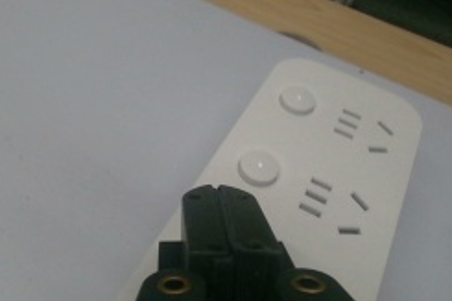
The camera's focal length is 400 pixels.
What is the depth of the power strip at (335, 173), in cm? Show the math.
Physical span ≈ 6.4 cm
Opposite edges: (244, 114), (397, 213)
Span in pixels = √((397 - 244)² + (213 - 114)²) = 182 px
Distance = focal length · physical span / span in pixels = 400 · 6.4 / 182 = 14.1 cm
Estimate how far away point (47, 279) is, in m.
0.144
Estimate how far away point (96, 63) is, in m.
0.209
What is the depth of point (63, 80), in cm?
20.0
